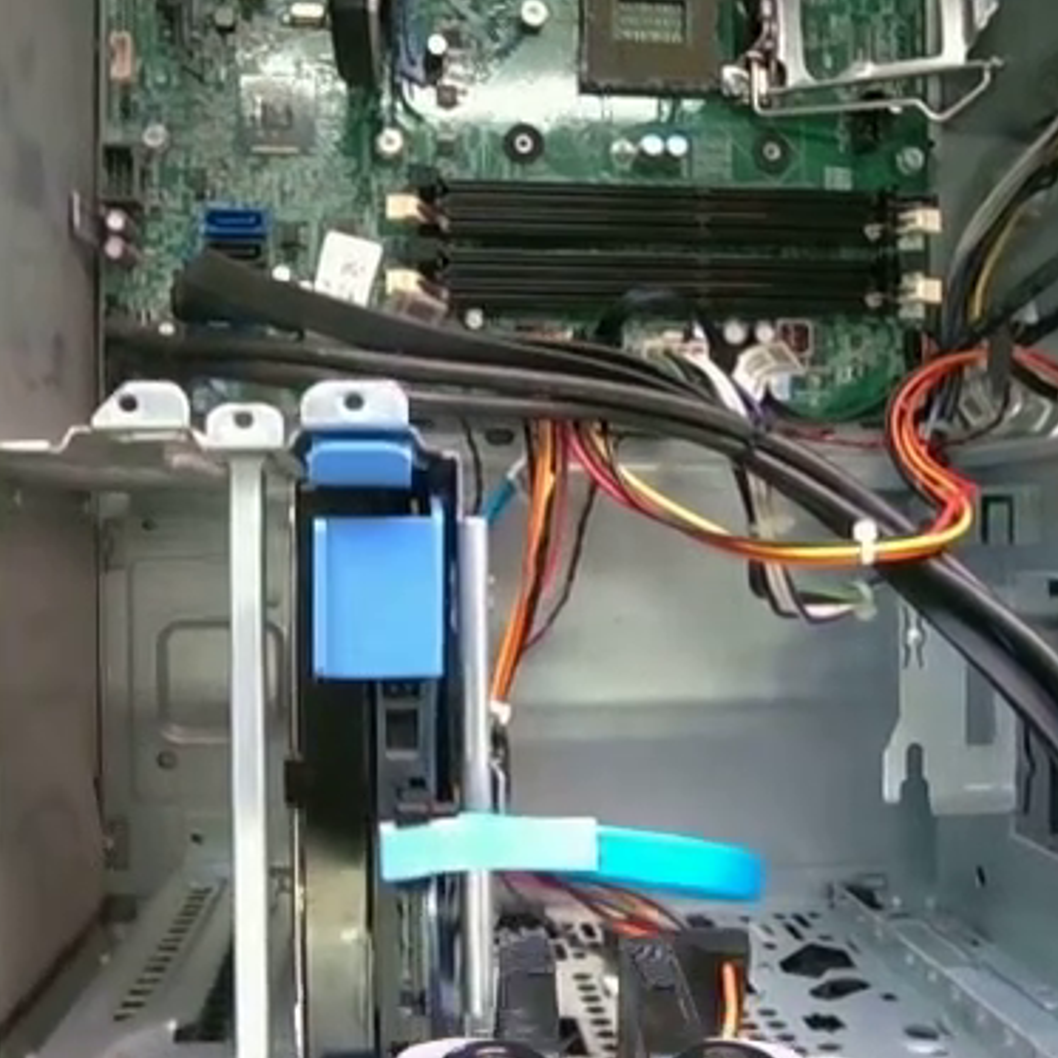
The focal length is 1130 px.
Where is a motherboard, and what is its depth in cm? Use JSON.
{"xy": [424, 83], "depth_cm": 32.1}
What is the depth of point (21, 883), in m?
0.238
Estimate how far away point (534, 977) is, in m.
0.146
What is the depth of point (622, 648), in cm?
34.9
